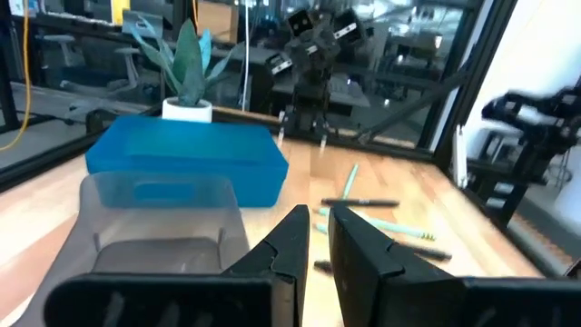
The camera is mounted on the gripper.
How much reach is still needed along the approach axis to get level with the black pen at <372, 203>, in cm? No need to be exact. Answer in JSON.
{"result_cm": 35}
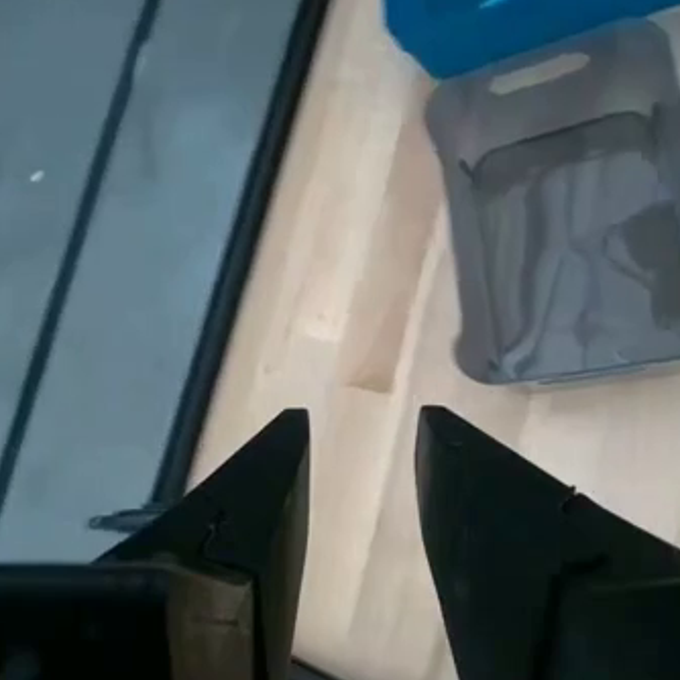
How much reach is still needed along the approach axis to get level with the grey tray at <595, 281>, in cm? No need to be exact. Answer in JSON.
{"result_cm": 31}
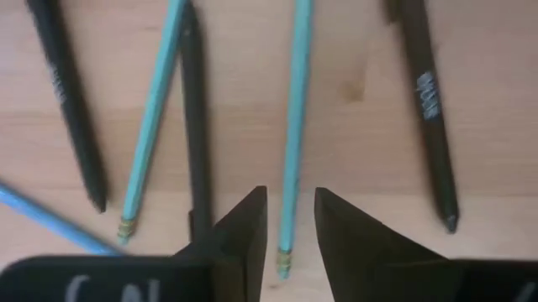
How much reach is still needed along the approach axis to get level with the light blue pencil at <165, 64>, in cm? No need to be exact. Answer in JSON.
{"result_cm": 4}
